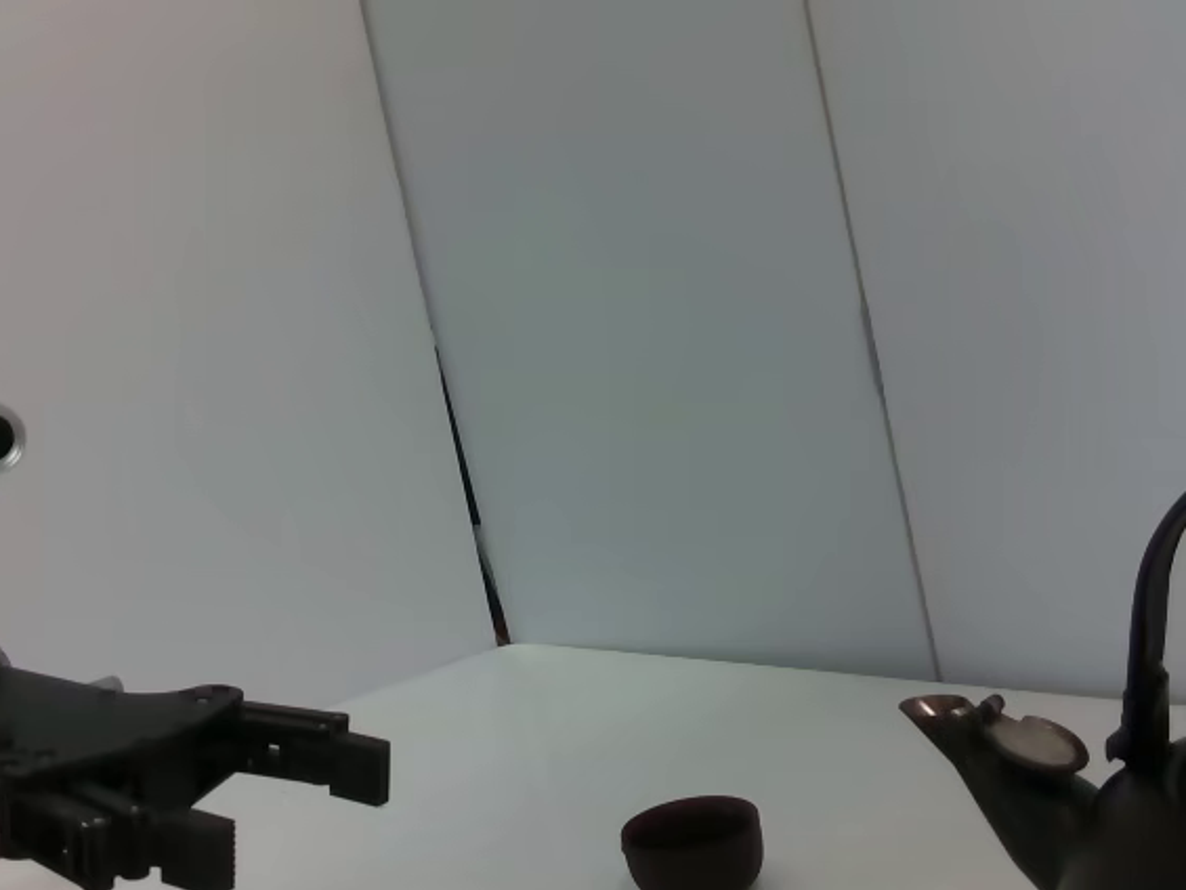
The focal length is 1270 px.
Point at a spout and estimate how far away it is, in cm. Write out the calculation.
Location: (1033, 802)
Edges: (977, 801), (1068, 734)
Apparent size = √((1068 − 977)² + (801 − 734)²) = 113 px
True size ≈ 2.9 cm
Distance from the camera = focal length × true size ÷ apparent size = 1270 × 2.9 ÷ 113 = 32.6 cm
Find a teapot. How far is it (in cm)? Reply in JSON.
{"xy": [1098, 851], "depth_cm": 29.2}
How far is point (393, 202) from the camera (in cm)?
96.6
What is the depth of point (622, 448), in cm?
85.1
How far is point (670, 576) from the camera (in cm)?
84.6
